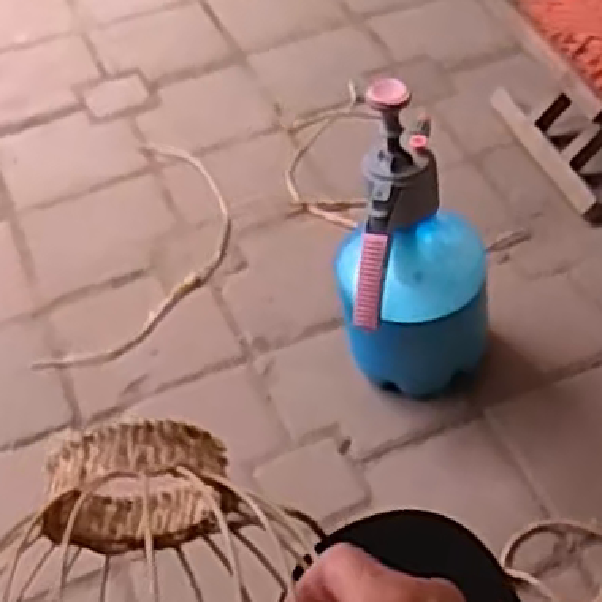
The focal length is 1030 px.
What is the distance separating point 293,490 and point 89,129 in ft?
2.556

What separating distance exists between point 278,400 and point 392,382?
13.9cm

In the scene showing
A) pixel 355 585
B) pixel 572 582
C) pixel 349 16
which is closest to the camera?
pixel 355 585

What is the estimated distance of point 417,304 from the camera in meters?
1.061

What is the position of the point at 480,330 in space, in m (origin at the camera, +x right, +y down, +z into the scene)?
(0.200, 0.033, 1.126)

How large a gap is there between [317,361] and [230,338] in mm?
114

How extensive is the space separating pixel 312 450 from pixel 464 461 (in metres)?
0.168

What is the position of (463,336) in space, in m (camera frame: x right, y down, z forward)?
(0.179, 0.039, 1.112)

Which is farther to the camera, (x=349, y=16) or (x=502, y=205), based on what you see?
(x=349, y=16)

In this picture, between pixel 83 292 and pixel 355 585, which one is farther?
pixel 83 292

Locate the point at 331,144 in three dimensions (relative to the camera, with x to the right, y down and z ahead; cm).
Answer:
(4.8, -22.7, 152.4)

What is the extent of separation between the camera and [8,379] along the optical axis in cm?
127.0

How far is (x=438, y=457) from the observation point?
1.100 m

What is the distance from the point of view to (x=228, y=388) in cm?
120.9

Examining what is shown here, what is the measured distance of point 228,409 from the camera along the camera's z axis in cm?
118.9

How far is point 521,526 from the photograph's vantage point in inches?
39.57

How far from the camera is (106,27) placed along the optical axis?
1.829 metres

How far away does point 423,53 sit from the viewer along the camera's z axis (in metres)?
1.643

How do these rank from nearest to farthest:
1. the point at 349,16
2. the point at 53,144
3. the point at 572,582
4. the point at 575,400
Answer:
the point at 572,582
the point at 575,400
the point at 53,144
the point at 349,16

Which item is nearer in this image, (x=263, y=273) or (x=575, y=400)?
(x=575, y=400)

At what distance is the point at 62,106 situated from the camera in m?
1.669

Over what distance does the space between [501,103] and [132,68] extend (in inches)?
24.12

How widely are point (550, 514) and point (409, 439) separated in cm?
18.2
